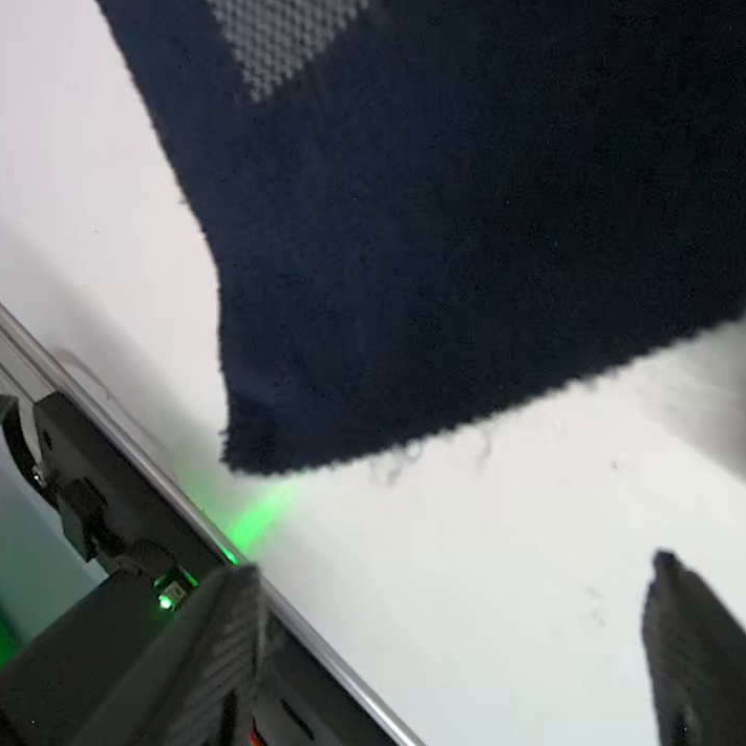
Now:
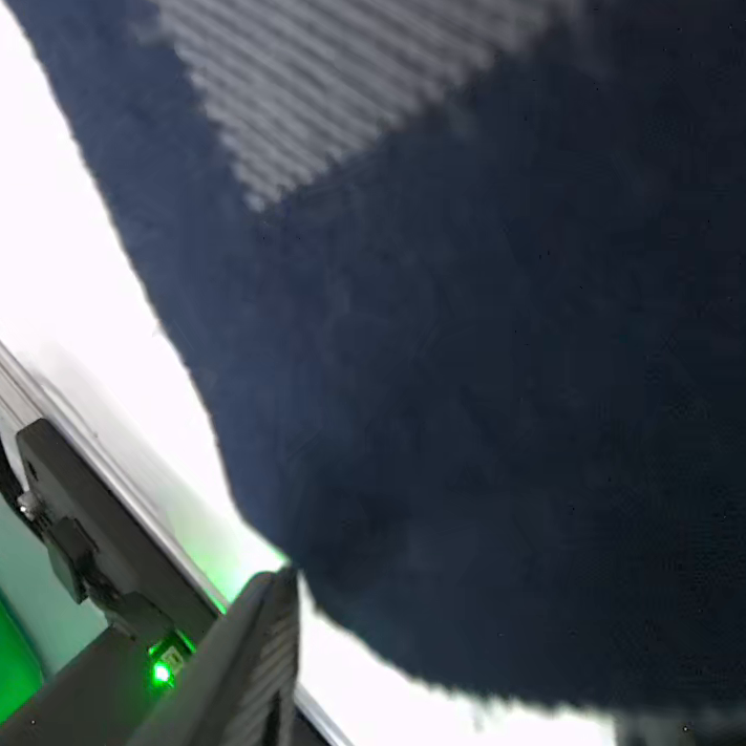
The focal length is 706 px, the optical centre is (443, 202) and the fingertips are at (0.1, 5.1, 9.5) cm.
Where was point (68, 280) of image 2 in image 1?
[110, 233]
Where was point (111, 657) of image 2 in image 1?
[121, 590]
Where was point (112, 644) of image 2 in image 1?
[120, 581]
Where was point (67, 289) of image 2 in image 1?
[109, 243]
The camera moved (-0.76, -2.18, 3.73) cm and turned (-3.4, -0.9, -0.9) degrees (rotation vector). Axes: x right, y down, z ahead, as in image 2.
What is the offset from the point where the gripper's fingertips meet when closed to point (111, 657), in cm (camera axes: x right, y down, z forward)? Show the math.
In image 1: (121, 590)
Lens distortion: small
With the camera's turn undone = (121, 590) rotated by (3.4, 0.9, 0.9) degrees = (138, 530)
Shift in y = 530 - 657 = -127 px
Pixels from centre = 530 - 202 = 328 px
Depth = (focal length * move down - pixels from centre * move ahead) / shift = (706 * (-2.18) - 328 * 3.73) / (-127) = (-1539.08 - 1223.44) / (-127) = -2762.52 / (-127) = 21.8 cm
Right of the camera ~ -10.2 cm
Down from the camera ~ 13.2 cm
Offset = (right, down, depth) - fingertips = (-10.2, 13.2, 21.8) - (0.1, 5.1, 9.5) = (-10.3, 8.1, 12.3) cm
Would the fingertips close on that exact spot? no
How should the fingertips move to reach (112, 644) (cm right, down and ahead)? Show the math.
In image 1: (120, 581)
Lens distortion: small
With the camera's turn undone = (120, 581) rotated by (3.4, 0.9, 0.9) degrees = (137, 521)
Shift in y = 521 - 644 = -123 px
Pixels from centre = 521 - 202 = 319 px
Depth = (focal length * move down - pixels from centre * move ahead) / shift = (706 * (-2.18) - 319 * 3.73) / (-123) = (-1539.08 - 1189.87) / (-123) = -2728.95 / (-123) = 22.2 cm
Right of the camera ~ -10.4 cm
Down from the camera ~ 13.0 cm
Offset = (right, down, depth) - fingertips = (-10.4, 13.0, 22.2) - (0.1, 5.1, 9.5) = (-10.5, 7.9, 12.7) cm
Would the fingertips close on that exact spot? no
